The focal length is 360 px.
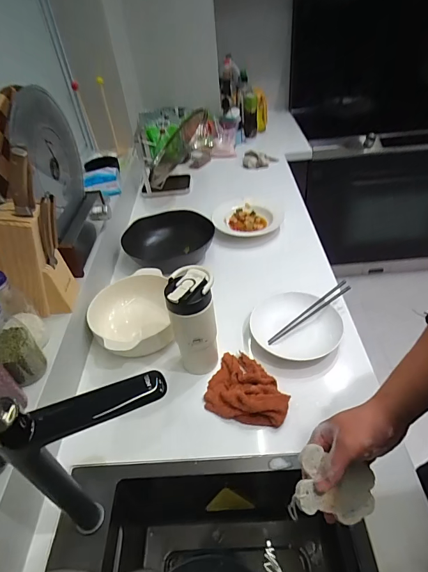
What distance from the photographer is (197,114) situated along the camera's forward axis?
1.424m

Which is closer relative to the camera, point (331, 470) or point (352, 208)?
point (331, 470)

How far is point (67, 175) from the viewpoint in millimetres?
1241

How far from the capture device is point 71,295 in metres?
0.776

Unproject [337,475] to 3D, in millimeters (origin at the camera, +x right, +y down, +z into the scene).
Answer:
(139, 212, 406)

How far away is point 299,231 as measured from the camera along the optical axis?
115.6 centimetres

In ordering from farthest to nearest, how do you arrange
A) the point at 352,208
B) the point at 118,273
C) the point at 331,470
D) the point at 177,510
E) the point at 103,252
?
1. the point at 352,208
2. the point at 103,252
3. the point at 118,273
4. the point at 177,510
5. the point at 331,470

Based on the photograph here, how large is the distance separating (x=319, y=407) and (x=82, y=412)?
1.455 ft

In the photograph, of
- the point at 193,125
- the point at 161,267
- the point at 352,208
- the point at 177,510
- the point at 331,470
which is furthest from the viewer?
the point at 352,208

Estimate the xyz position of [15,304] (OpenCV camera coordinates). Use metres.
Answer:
(-0.355, 0.032, 0.645)

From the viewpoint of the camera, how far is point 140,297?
2.854 feet

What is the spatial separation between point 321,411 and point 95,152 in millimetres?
1238

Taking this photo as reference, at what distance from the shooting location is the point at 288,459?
603 millimetres

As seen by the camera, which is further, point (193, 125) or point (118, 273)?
point (193, 125)

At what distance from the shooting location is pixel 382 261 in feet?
6.662

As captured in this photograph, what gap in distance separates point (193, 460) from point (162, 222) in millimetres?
696

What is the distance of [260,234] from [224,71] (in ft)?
3.374

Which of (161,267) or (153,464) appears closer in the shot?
(153,464)

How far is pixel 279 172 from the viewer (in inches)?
59.10

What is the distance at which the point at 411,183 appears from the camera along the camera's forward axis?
167.1 centimetres

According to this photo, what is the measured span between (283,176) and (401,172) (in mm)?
563

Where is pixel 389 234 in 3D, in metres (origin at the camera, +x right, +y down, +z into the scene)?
(0.921, -0.269, 1.891)

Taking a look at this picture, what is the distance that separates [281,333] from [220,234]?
1.256 feet
